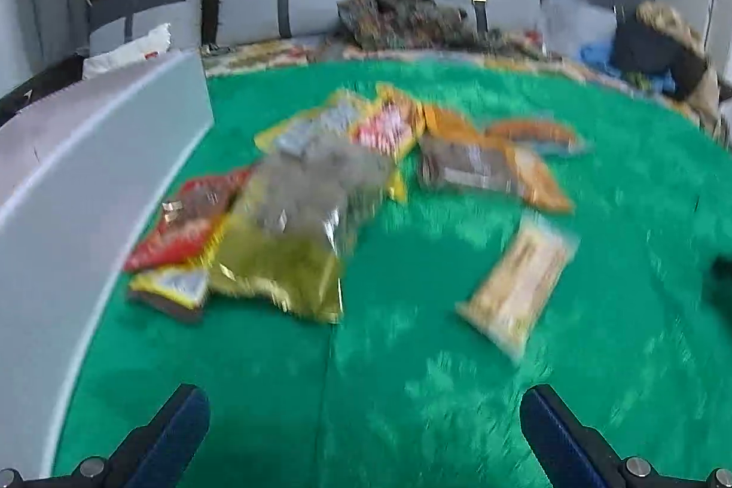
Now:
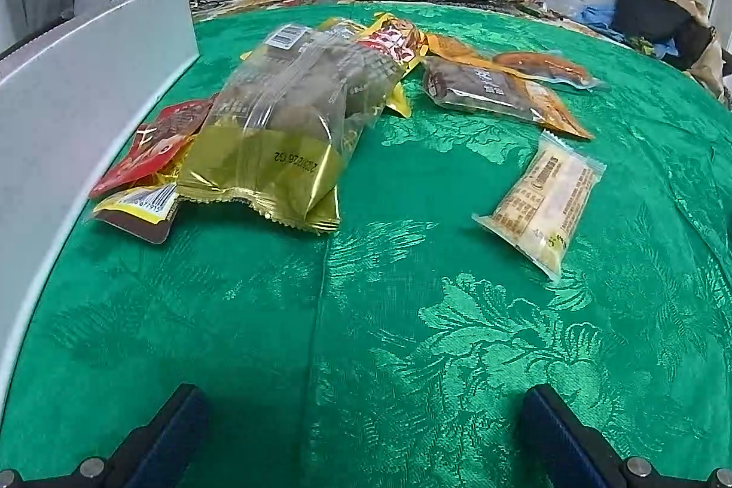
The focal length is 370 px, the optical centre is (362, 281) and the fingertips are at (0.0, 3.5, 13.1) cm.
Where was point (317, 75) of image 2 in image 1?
[322, 184]
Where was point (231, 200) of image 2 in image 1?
[255, 294]
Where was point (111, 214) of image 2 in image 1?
[149, 295]
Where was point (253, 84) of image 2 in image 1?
[269, 188]
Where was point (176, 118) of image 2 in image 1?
[198, 195]
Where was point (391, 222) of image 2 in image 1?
[385, 309]
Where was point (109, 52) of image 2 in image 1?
[136, 132]
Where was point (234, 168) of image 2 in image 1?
[256, 267]
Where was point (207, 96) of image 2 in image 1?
[225, 173]
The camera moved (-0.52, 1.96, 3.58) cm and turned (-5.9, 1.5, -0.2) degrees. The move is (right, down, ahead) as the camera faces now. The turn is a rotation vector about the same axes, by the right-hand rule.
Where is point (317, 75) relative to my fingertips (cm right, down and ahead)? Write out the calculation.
Match in image 1: (322, 184)
Lens distortion: too large to triangulate
Estimated depth: about 14.1 cm
Right of the camera: about -1.9 cm
Down from the camera: about -8.9 cm
Offset = (right, down, depth) - fingertips = (-1.9, -8.9, 14.1) - (0.0, 3.5, 13.1) = (-1.9, -12.4, 1.0) cm
Is that point where the fingertips would close? no
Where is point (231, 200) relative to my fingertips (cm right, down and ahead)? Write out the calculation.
Match in image 1: (255, 294)
Lens distortion: too large to triangulate
Estimated depth: about 14.3 cm
Right of the camera: about -5.4 cm
Down from the camera: about -3.4 cm
Offset = (right, down, depth) - fingertips = (-5.4, -3.4, 14.3) - (0.0, 3.5, 13.1) = (-5.4, -6.9, 1.2) cm
Is that point where the fingertips would close? no
